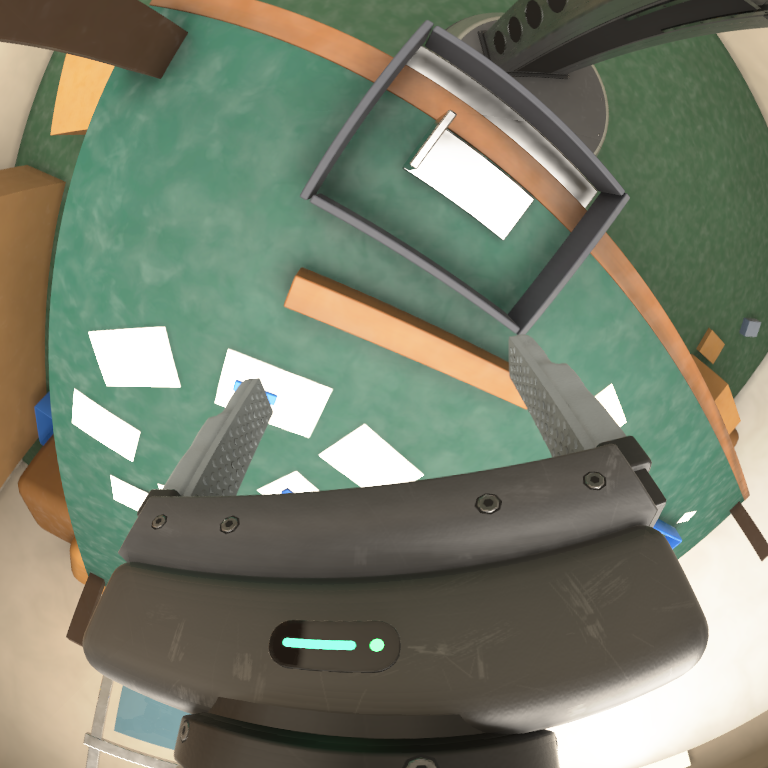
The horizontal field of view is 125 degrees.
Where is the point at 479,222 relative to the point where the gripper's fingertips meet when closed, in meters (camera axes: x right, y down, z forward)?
(0.099, -0.163, 0.174)

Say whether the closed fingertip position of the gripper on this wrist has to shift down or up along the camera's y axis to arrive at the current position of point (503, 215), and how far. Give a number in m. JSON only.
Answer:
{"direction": "up", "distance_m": 0.171}

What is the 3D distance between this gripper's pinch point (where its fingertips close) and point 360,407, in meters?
0.30

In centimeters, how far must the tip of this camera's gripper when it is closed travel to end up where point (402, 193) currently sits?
24.6

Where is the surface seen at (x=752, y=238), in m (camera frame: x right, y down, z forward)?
(1.939, -0.766, 0.985)

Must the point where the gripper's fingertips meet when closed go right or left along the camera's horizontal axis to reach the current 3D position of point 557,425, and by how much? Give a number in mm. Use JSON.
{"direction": "right", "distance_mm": 52}

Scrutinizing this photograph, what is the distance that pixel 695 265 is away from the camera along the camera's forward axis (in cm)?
109.7

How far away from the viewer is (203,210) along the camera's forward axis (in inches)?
11.98

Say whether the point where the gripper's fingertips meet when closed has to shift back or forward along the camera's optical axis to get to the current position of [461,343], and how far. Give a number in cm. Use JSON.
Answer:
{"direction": "forward", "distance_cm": 23.4}

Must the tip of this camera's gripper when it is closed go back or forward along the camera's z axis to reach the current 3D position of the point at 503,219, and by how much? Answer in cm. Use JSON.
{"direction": "forward", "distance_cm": 17.0}

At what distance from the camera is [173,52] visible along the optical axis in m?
0.20

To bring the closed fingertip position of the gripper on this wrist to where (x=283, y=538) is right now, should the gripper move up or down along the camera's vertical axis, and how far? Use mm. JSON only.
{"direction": "down", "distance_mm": 32}

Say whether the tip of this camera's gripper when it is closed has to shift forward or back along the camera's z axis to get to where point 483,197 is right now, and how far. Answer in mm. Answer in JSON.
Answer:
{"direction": "forward", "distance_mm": 157}

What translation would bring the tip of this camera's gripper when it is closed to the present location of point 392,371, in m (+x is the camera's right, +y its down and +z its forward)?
(0.011, -0.012, 0.273)

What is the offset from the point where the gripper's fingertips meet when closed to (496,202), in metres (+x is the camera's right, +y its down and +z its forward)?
(0.115, -0.182, 0.160)

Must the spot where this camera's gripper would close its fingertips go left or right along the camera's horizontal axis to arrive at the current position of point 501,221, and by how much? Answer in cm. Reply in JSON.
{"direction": "right", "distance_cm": 12.2}

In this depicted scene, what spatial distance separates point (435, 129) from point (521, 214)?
5.65 inches

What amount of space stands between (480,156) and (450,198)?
55 millimetres

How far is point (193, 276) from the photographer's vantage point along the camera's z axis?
343 mm

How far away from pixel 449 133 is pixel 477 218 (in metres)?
0.09
